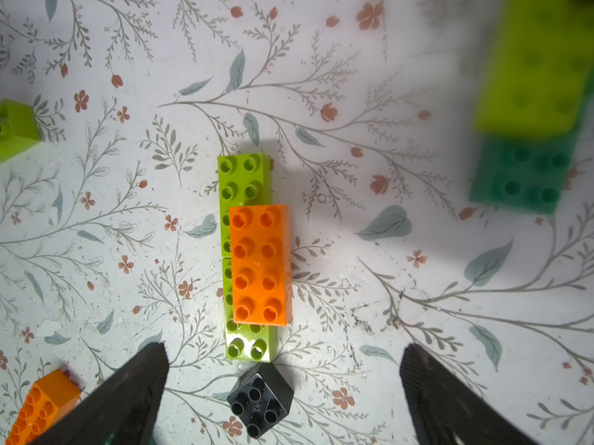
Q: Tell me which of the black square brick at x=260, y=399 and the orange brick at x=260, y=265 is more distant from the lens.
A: the black square brick
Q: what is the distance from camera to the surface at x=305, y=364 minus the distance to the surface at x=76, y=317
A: around -35 millimetres
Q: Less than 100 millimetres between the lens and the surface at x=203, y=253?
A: no
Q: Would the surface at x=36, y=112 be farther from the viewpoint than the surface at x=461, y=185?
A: yes
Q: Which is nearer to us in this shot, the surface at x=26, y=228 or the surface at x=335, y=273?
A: the surface at x=335, y=273
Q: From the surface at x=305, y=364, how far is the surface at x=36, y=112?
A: around 310 millimetres
